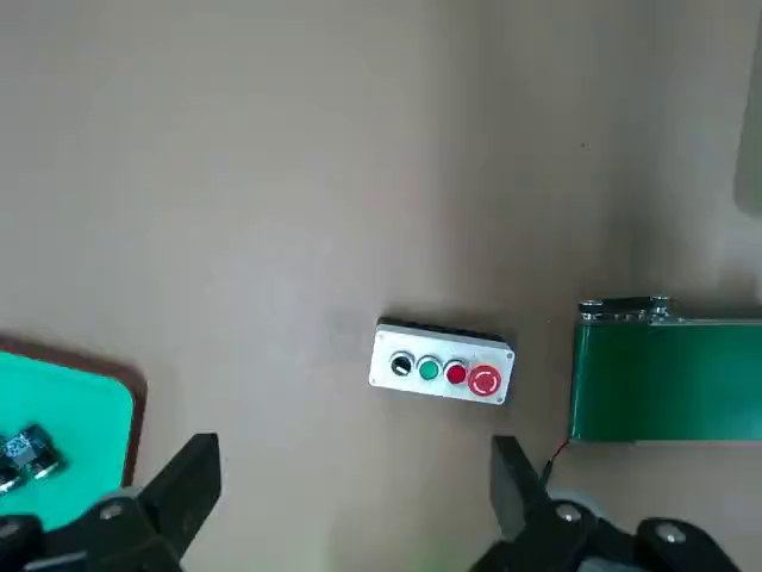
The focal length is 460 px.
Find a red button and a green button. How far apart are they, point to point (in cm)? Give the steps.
Red button: pixel (485, 380), depth ≈ 54.2 cm
Green button: pixel (430, 370), depth ≈ 55.2 cm
Gap across the image ≈ 6.4 cm
Depth gap = 55.2 - 54.2 = 1.0 cm
Distance = √(gap across the image² + depth gap²) = √(6.4² + 1.0²) = 6.5 cm
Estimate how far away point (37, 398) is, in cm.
63.7
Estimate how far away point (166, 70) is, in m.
0.559
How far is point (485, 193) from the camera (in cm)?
58.7
